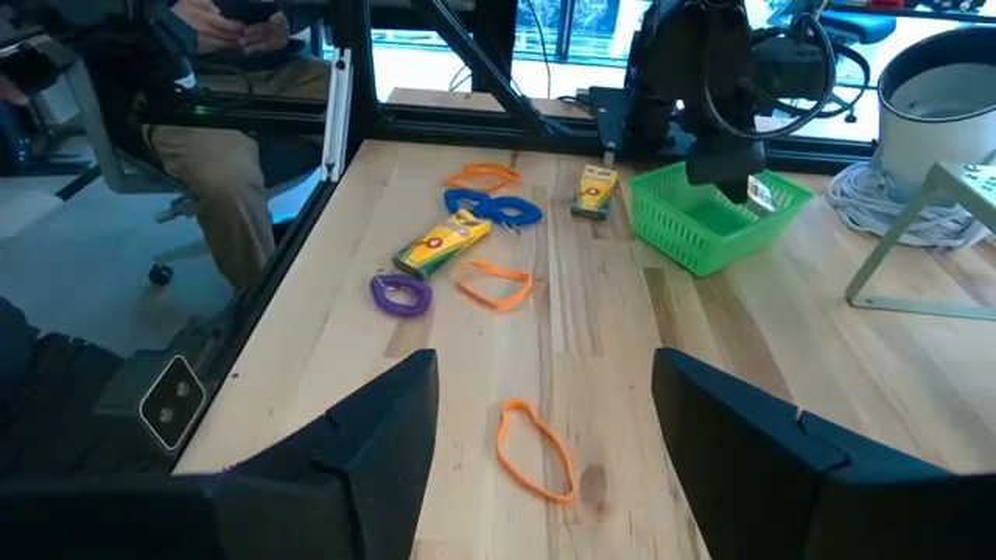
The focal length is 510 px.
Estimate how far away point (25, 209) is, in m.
1.835
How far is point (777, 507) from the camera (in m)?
0.066
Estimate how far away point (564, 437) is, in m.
0.327
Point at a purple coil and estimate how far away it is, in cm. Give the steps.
Position in the image: (396, 280)
Opposite edges: (372, 295), (431, 295)
Span in the image = 431 - 372 = 59 px
Real span: about 4.8 cm
Depth = focal length * real span / span in the image = 510 * 4.8 / 59 = 41.5 cm
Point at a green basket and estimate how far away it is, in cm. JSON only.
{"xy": [701, 227], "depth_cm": 43.4}
